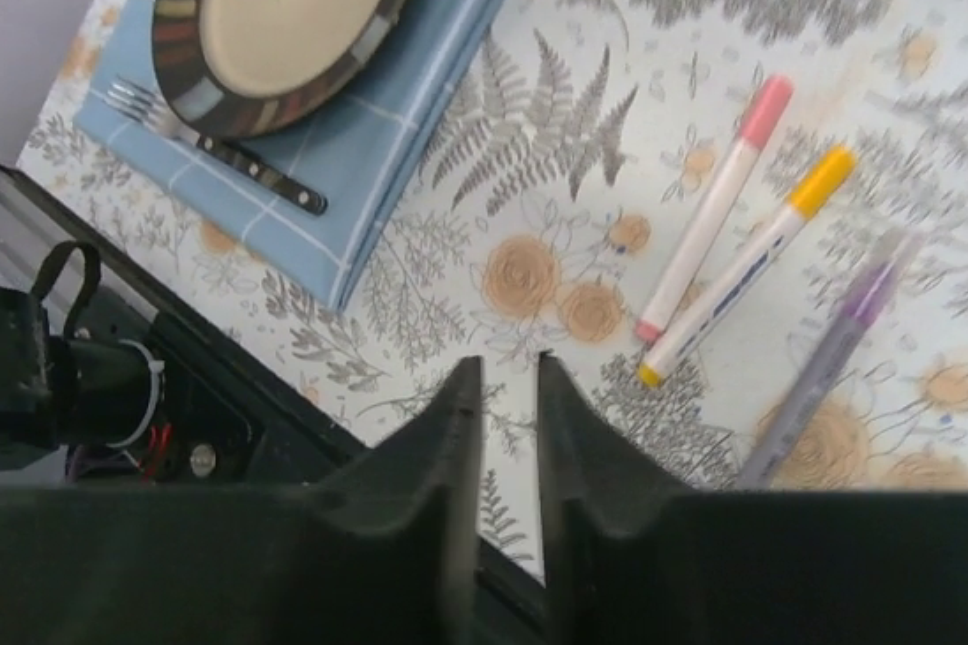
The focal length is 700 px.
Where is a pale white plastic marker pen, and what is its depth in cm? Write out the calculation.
Location: (765, 110)
Edge pixels: (643, 339), (783, 77)
Span in pixels = √((783 - 643)² + (339 - 77)²) = 297 px
Physical span ≈ 12.5 cm
Distance from the camera = focal length × physical span / span in pixels = 700 × 12.5 / 297 = 29.5 cm
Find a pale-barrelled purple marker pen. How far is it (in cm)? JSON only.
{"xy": [871, 290], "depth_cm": 25.9}
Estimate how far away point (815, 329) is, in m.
0.27
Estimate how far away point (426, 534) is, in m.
0.06
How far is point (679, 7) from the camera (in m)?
0.32
